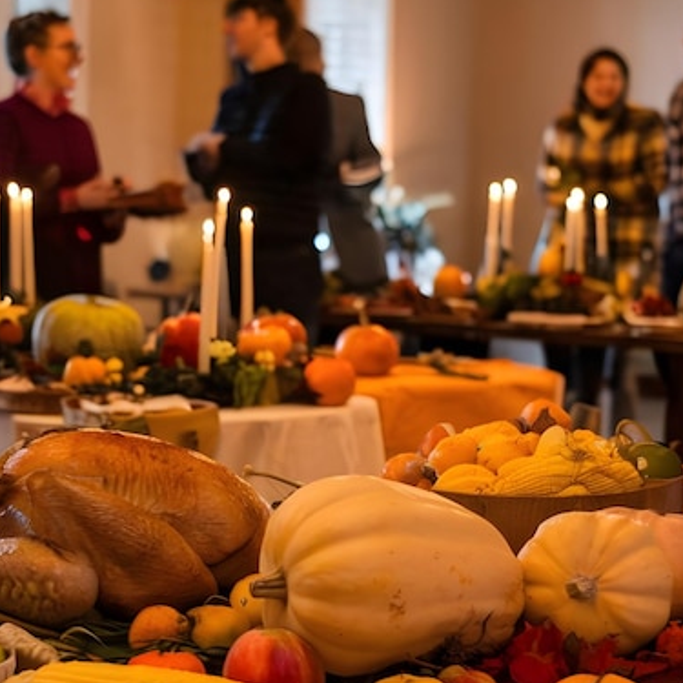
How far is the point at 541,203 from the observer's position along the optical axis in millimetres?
10501

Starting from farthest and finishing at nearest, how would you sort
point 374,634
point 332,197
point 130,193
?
1. point 332,197
2. point 130,193
3. point 374,634

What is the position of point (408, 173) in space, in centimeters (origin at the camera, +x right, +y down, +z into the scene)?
(37, -91, 1018)

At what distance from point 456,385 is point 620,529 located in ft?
8.23

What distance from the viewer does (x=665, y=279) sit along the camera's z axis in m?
7.01

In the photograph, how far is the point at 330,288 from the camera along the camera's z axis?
19.7 ft

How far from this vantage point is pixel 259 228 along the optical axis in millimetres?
5218

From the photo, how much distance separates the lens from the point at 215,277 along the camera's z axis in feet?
11.7

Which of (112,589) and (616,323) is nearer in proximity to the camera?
(112,589)

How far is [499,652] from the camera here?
5.65 ft

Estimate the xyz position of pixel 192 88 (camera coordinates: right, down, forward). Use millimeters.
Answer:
(-614, -1040, 7686)

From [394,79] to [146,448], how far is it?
26.9 ft

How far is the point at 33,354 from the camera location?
12.7 feet

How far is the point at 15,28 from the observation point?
5.28 meters

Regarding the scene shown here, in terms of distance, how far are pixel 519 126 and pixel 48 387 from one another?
735 cm

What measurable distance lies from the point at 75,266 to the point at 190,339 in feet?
5.59

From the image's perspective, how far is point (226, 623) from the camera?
171 centimetres

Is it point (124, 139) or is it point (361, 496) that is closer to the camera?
point (361, 496)

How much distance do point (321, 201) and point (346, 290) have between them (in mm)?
964

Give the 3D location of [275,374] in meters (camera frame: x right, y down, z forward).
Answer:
(-0.13, 0.07, 3.71)

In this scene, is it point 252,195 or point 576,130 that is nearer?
point 252,195

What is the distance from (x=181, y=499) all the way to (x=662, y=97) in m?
8.63

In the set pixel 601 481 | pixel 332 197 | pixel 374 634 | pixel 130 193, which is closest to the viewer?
pixel 374 634
